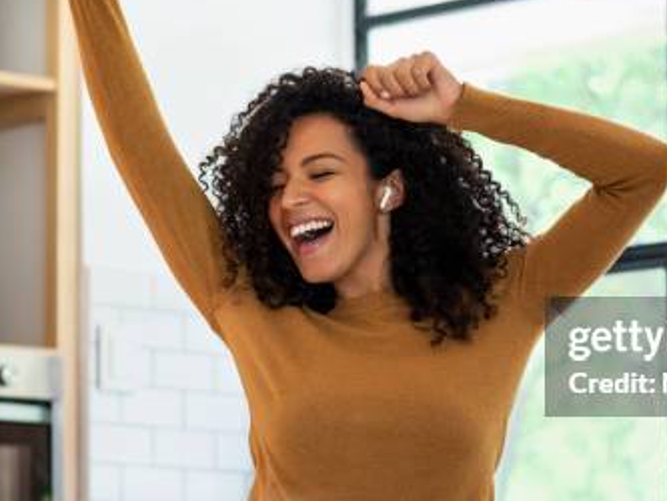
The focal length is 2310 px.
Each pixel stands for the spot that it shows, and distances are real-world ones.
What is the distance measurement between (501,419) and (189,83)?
9.86 feet

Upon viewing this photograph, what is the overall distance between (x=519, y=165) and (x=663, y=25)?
0.53 metres

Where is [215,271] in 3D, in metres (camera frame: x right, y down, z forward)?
(-0.14, 0.03, 2.79)

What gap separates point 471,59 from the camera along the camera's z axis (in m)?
5.78

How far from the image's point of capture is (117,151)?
9.06 feet

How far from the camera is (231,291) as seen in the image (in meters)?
2.77

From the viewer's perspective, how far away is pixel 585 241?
2.77m

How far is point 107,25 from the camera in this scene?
2.79 m

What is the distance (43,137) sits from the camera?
5.28 m

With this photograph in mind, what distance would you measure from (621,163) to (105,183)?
106 inches

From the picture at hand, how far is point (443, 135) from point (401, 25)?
2949mm

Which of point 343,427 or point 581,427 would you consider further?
point 581,427

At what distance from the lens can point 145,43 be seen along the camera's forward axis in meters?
5.46

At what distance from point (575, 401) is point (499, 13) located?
1018 mm

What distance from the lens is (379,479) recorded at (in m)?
2.53

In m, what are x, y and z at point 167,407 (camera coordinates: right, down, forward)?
(-0.39, 0.37, 5.40)

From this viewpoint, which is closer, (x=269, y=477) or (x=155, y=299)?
(x=269, y=477)

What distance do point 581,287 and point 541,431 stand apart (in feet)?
8.83

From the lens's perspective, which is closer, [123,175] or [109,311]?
[123,175]

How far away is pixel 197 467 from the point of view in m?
5.45

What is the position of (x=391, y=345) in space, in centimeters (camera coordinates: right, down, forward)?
(7, 11, 265)
